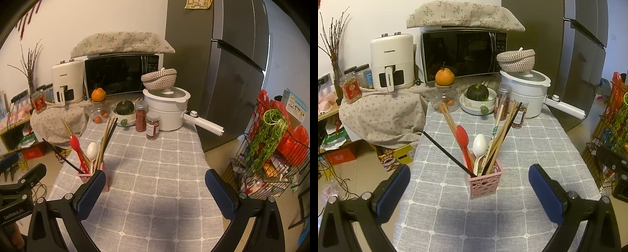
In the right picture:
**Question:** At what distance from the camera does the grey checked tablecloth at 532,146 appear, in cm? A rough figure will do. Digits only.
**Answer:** 47

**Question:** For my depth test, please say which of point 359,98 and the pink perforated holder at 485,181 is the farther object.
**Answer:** point 359,98

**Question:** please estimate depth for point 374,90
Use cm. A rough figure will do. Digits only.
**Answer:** 57

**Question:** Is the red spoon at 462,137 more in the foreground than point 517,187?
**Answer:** yes

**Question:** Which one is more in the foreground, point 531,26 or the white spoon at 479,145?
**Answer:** white spoon at 479,145

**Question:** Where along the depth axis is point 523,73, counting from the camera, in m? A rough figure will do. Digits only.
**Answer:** 0.55

